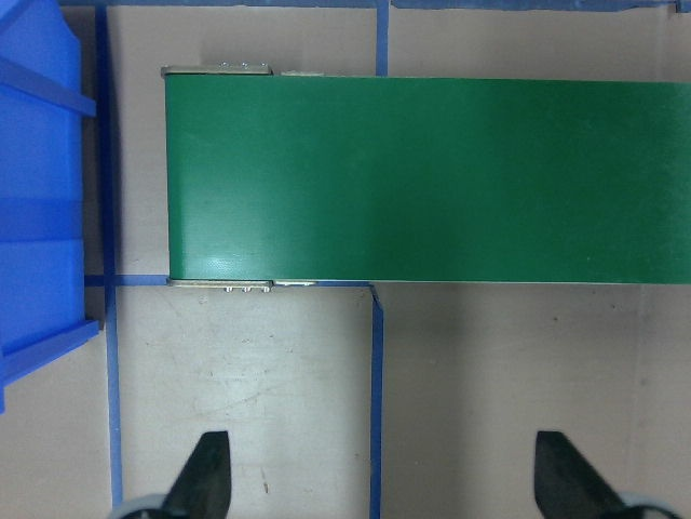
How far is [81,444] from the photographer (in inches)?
18.11

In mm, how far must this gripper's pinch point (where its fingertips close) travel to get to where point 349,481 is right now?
340

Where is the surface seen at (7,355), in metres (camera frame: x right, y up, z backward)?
(-0.224, -0.061, -0.328)

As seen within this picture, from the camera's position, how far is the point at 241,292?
44.9 cm

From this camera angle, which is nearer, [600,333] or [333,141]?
[333,141]

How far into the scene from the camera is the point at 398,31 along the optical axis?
42.9 cm

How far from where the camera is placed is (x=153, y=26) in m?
0.426

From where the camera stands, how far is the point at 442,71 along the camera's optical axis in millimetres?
433

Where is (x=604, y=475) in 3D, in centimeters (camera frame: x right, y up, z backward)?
(24.0, -20.1, -46.9)

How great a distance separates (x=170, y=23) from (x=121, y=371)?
30.9 centimetres

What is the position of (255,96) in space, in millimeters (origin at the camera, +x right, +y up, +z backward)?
(-68, 120, -365)

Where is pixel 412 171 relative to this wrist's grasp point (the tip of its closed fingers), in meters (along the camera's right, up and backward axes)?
(0.036, 0.124, -0.212)

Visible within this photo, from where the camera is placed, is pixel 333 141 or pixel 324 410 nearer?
pixel 333 141

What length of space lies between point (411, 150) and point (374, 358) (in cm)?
19.2

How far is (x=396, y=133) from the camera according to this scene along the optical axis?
369mm

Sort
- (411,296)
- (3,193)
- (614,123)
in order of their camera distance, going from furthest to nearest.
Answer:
(411,296) → (614,123) → (3,193)

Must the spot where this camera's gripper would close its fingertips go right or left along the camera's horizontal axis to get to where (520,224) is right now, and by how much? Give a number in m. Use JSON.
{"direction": "right", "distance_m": 0.117}

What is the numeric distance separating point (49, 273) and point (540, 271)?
37.6cm

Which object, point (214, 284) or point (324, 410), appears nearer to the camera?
point (214, 284)

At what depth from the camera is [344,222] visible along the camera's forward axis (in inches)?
14.76

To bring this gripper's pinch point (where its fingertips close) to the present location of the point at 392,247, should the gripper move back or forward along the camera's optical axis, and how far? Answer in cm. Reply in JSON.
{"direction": "forward", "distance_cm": 21.6}

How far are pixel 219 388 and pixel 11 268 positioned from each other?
0.646ft

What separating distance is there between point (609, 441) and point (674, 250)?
19.7 cm

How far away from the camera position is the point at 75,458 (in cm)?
46.1

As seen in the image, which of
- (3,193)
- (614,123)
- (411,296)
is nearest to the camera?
(3,193)

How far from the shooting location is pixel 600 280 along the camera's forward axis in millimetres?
378

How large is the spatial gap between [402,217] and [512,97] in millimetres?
119
